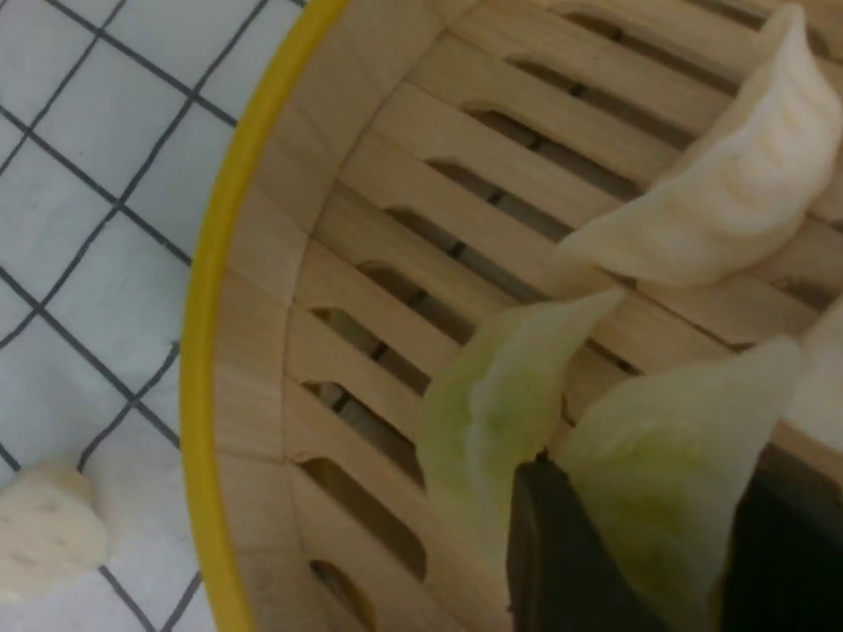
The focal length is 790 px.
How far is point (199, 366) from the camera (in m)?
0.141
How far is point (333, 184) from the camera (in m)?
0.178
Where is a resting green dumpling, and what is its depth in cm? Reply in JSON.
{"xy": [491, 412], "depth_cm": 14.1}
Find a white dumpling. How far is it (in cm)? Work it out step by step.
Position in the image: (719, 203)
Endpoints: (689, 146), (789, 239)
Apparent span = sqrt((789 - 689)**2 + (239 - 146)**2) = 137 px
Physical span ~ 2.4 cm
Depth = focal length * physical span / apparent span = 790 * 2.4 / 137 = 13.8 cm
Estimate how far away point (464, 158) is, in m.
0.171
